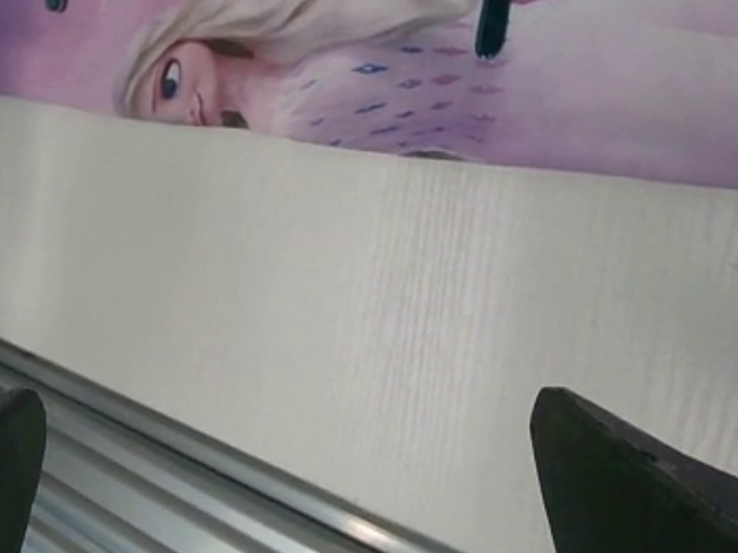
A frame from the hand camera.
Could you check which is nearer to the camera, the spot at pixel [85, 415] or the spot at pixel [522, 497]? Answer: the spot at pixel [522, 497]
Is the spot at pixel [89, 236] further back in the scene than the spot at pixel [619, 324]? (Y/N) Answer: Y
The spot at pixel [541, 242]: more than 0.5 m from the lens or not? (Y/N) Answer: N
Checking: how far is the spot at pixel [505, 480] from my camera right now? Answer: roughly 0.320 m
How far into the scene is the spot at pixel [684, 287], counting from the camera? Answer: roughly 0.280 m
Estimate the true distance between the spot at pixel [522, 497] and the spot at pixel [505, 480]. Answer: roughly 0.009 m
How far is the spot at pixel [684, 287] located from the spot at pixel [89, 236]? Answer: roughly 0.324 m
